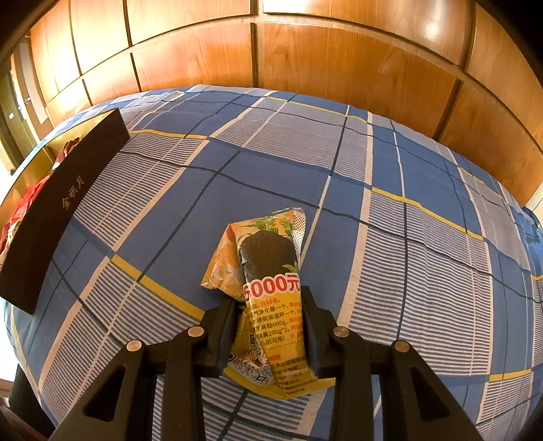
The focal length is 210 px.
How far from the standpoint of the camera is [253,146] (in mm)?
206

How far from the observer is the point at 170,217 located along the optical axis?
0.152 m

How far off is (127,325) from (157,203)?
102 millimetres

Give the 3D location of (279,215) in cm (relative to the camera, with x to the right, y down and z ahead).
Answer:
(0.7, -1.2, 11.9)

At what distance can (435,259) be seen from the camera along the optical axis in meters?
0.134

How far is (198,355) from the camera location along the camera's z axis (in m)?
0.066

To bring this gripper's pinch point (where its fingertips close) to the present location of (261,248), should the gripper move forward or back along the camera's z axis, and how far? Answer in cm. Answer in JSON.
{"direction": "back", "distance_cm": 2.6}

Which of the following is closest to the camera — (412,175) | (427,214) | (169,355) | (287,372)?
(169,355)

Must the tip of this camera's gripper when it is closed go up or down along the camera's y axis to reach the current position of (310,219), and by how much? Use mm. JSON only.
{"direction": "up", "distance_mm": 49}

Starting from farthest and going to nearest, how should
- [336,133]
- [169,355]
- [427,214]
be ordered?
[336,133], [427,214], [169,355]

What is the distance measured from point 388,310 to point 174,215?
0.170 m

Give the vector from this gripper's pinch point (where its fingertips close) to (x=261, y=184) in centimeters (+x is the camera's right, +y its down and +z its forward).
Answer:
(-0.6, -8.1, 4.4)

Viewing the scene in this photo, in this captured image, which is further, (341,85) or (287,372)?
(341,85)

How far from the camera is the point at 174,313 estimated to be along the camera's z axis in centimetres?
11.1

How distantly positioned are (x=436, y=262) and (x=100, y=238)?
28.5 cm

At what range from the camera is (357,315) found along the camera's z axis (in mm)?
113

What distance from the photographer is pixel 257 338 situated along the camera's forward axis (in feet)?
0.288

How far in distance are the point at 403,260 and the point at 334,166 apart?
0.110 metres

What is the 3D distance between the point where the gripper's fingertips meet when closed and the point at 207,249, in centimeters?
5.0

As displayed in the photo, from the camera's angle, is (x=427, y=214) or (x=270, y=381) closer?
(x=270, y=381)

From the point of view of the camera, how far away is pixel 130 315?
4.19 inches

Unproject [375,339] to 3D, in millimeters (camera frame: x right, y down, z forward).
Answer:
(65, 62, 103)

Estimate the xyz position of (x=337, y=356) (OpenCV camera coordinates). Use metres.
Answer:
(0.027, 0.045, 0.067)

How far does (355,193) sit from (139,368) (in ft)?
0.624

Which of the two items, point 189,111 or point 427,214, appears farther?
point 189,111

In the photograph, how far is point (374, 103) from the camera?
0.956ft

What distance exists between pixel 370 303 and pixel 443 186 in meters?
0.199
